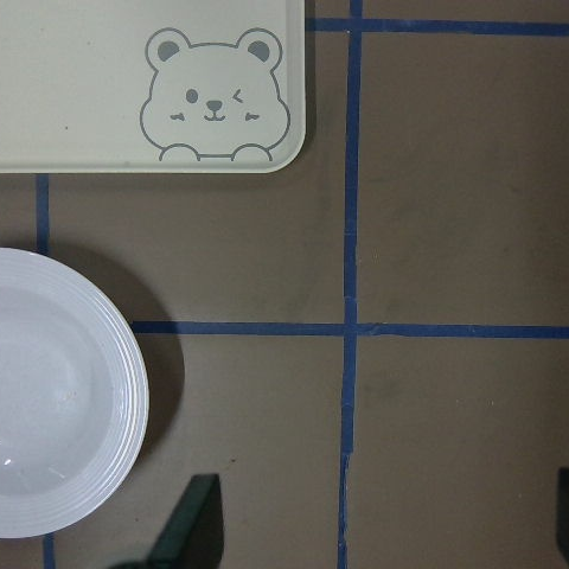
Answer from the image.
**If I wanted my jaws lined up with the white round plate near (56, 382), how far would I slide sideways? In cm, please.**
24.1 cm left or so.

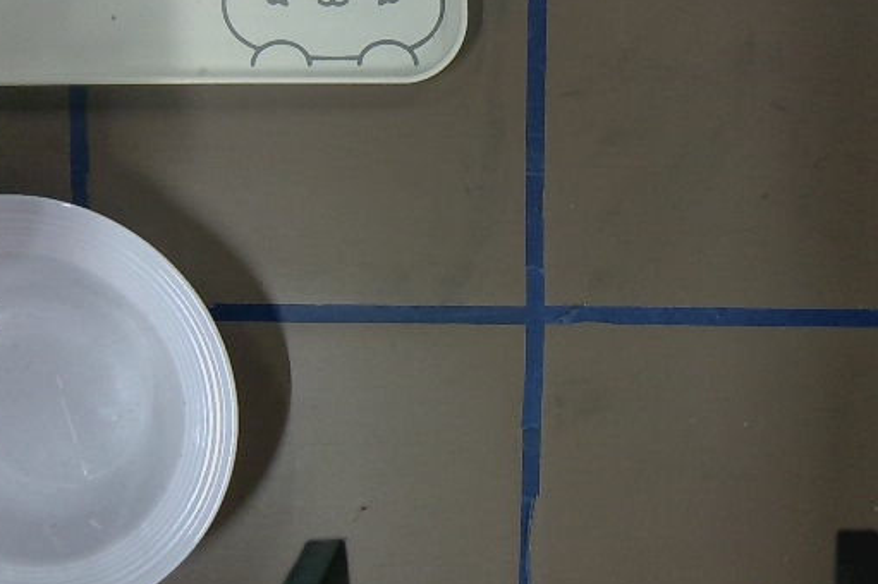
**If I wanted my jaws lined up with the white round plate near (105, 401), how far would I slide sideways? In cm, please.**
23.8 cm left or so.

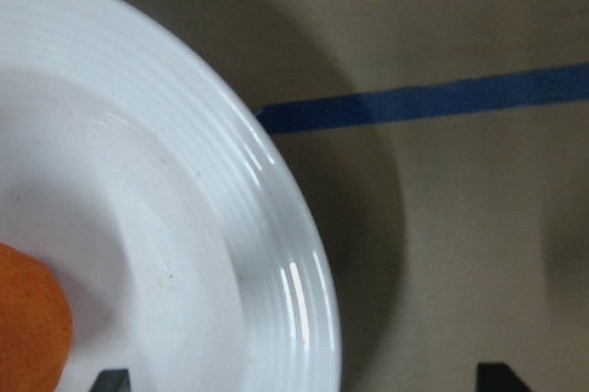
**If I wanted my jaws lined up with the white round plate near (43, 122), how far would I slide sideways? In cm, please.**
8.6 cm left or so.

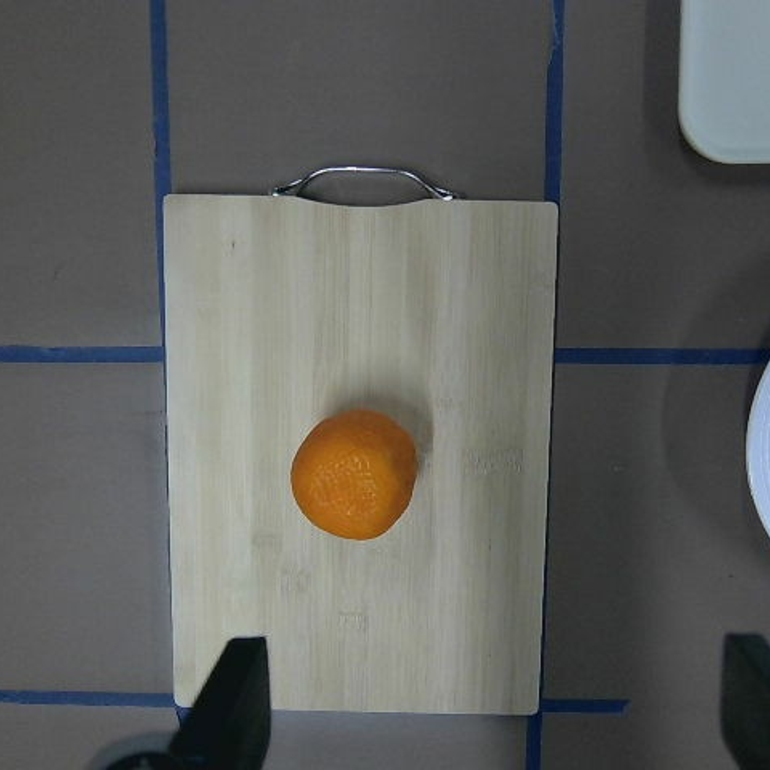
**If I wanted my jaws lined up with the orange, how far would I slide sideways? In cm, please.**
5.5 cm left or so.

